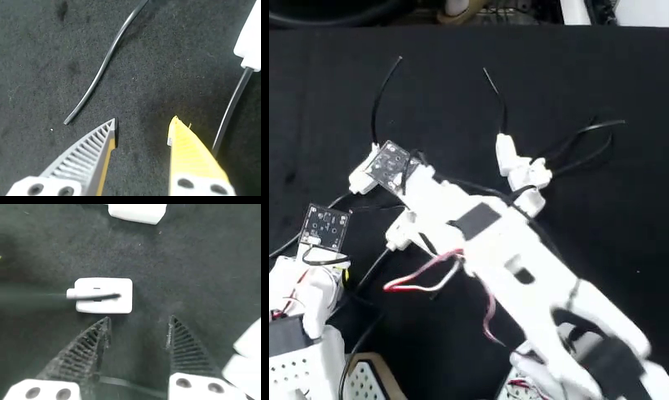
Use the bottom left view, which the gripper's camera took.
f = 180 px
The real width of the white block seen at 110,306 is roughly 1.2 inches.
The black cloth seen at 195,257 and the white block seen at 110,306 sit about 4.0 inches from each other.
A ruler laid along the white block seen at 110,306 would read about 2.3 inches.
The depth at the white plug seen at 104,296 is 6.4 inches.
